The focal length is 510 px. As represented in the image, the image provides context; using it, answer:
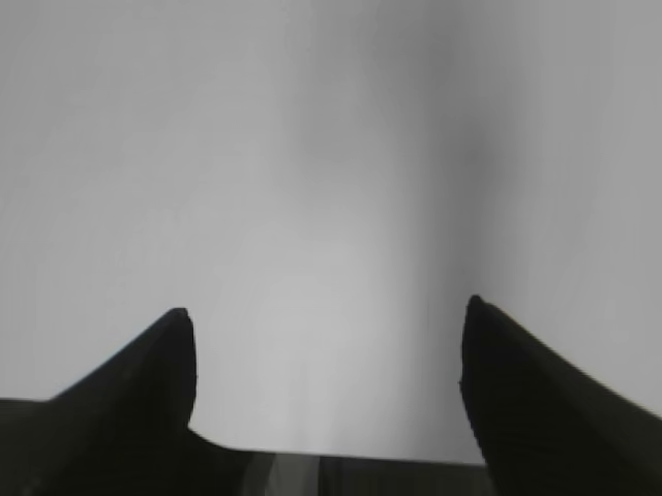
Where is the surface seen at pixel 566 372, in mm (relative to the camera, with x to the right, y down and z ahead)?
(40, 25, 87)

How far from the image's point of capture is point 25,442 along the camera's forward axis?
0.069 metres

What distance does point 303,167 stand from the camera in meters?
0.327

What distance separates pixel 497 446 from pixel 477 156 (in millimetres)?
245

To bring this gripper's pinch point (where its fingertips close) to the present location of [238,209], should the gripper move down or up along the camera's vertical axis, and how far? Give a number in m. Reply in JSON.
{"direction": "up", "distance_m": 0.038}

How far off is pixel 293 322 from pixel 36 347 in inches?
6.89

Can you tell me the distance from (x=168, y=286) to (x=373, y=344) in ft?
0.465

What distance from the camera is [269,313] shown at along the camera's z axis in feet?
1.105

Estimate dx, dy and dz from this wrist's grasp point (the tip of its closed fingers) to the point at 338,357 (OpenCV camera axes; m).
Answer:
(0.005, 0.060, 0.216)

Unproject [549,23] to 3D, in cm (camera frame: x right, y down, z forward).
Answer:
(13.2, -12.6, 31.4)

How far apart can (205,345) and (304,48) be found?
205mm

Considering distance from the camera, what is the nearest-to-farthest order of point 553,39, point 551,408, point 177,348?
point 551,408
point 177,348
point 553,39

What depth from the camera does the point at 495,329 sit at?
0.337ft

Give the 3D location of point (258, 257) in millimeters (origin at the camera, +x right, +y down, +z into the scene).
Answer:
(-50, 19, 334)

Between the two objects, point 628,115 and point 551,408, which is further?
point 628,115

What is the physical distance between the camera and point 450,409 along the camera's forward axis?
0.338 meters

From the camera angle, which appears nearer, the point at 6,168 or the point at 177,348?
the point at 177,348

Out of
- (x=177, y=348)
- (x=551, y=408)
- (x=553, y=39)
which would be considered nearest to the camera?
(x=551, y=408)

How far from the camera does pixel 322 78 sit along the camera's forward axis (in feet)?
1.057

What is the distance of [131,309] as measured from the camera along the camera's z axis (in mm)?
341

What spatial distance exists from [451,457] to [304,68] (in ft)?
0.895

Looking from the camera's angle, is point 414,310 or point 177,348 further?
point 414,310

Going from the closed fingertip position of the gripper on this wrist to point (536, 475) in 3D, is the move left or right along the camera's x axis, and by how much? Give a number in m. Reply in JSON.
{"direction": "right", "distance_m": 0.034}

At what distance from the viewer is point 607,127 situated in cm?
31.7

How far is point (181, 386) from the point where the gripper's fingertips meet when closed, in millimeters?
35

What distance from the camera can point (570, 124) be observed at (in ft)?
1.042
